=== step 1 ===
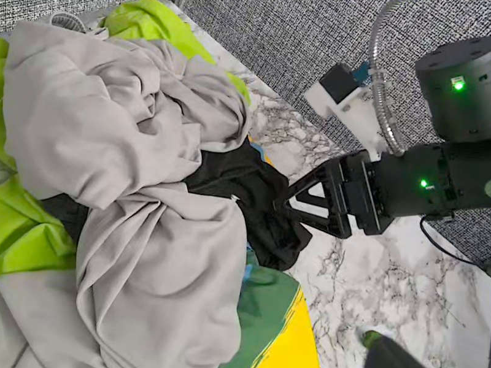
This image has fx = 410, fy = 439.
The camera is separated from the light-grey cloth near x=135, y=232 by 320 mm.
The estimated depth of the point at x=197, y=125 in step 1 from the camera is 389 mm.
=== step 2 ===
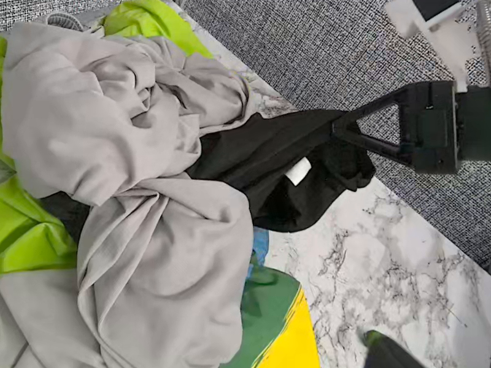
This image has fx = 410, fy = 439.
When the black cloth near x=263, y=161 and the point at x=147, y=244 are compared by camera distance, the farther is the black cloth near x=263, y=161.
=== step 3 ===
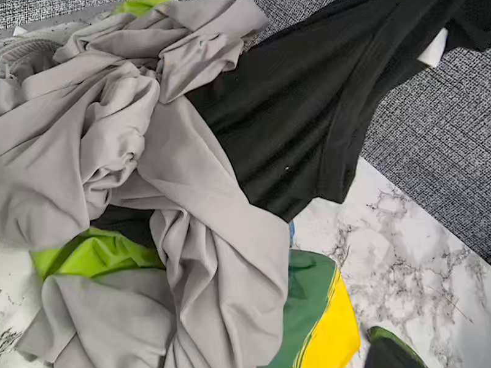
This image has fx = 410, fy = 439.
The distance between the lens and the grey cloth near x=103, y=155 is 313 mm.
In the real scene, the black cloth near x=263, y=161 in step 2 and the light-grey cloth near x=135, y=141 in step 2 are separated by 127 mm, point to point.
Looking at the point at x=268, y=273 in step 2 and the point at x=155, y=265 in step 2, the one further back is the point at x=268, y=273 in step 2.
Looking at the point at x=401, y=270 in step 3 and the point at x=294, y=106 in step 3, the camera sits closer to the point at x=294, y=106 in step 3.
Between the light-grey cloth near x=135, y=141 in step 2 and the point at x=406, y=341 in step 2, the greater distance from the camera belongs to the point at x=406, y=341 in step 2.
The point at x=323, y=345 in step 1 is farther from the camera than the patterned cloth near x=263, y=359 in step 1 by 138 mm.
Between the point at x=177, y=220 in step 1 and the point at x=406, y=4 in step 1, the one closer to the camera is the point at x=177, y=220 in step 1.
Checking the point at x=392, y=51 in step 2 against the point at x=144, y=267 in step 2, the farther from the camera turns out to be the point at x=392, y=51 in step 2.
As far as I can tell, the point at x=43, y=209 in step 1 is 356 mm from the camera.
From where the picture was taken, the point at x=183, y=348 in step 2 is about 339 mm away.
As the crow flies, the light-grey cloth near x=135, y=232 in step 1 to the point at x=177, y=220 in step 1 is 37 mm.
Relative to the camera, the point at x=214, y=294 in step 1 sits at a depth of 356 mm.
